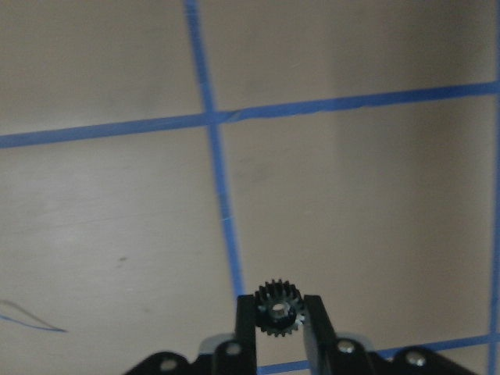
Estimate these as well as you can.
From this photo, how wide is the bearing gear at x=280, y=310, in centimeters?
1.9 centimeters
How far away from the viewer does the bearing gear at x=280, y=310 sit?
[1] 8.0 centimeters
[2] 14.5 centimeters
[2]
